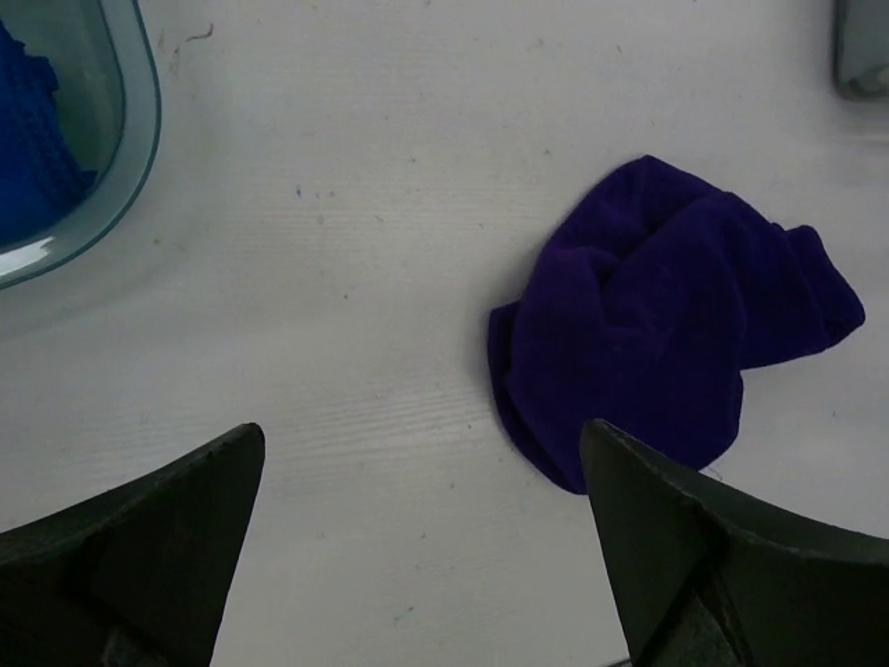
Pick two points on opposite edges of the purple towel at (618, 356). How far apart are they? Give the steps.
True size ≈ 23.1 cm
Edges: (519, 449), (766, 220)
Apparent size = √((766 − 519)² + (449 − 220)²) = 337 px
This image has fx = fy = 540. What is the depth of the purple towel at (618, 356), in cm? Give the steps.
Distance = focal length × true size / apparent size = 540 × 23.1 / 337 = 37.0 cm
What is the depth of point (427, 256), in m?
0.328
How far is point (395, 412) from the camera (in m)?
0.332
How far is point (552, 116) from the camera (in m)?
0.346
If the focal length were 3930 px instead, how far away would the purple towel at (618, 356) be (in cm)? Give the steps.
Distance = focal length × true size / apparent size = 3930 × 23.1 / 337 = 269.4 cm
